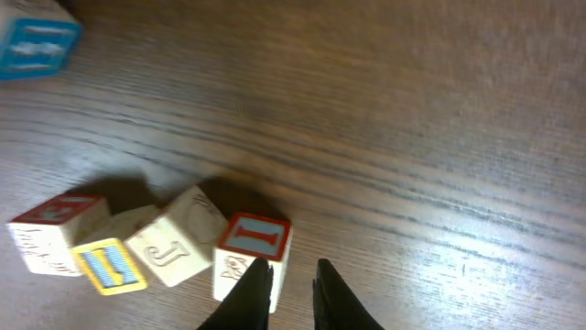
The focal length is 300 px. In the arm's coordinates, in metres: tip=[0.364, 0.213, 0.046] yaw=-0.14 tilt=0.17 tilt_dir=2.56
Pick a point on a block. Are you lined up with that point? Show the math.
Block: pixel (171, 246)
Going straight down, the gripper lands at: (307, 198)
Offset right in the picture ≈ -0.056 m
Offset up in the picture ≈ -0.013 m
Picture right, in the arm's axes = (cos(yaw), sin(yaw)) = (cos(-0.14), sin(-0.14)) = (0.990, -0.140)
Picture up, in the arm's axes = (-sin(yaw), cos(yaw)) = (0.140, 0.990)
Move = offset right · picture right + offset up · picture up = -0.056 · (0.990, -0.140) + (-0.013) · (0.140, 0.990) = (-0.057, -0.005) m
Target = tip + move = (0.364, 0.213) + (-0.057, -0.005) = (0.307, 0.208) m
Distance to move = √((-0.057)² + (-0.005)²) = 0.057 m
Lined up (within 0.02 m)? 0.057 ≥ 0.02, so no
